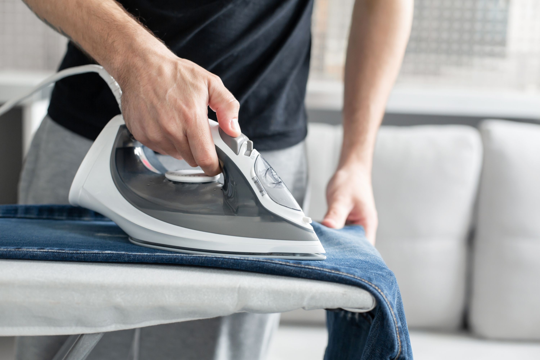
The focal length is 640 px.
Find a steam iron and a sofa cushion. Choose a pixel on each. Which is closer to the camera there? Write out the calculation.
Steam iron: at (194, 199), depth ≈ 73.5 cm
Sofa cushion: at (415, 210), depth ≈ 146.1 cm
Comparison: 73.5 < 146.1
Closer: steam iron
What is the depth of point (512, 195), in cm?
145.5
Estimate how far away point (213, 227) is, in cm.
69.8
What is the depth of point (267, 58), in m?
0.92
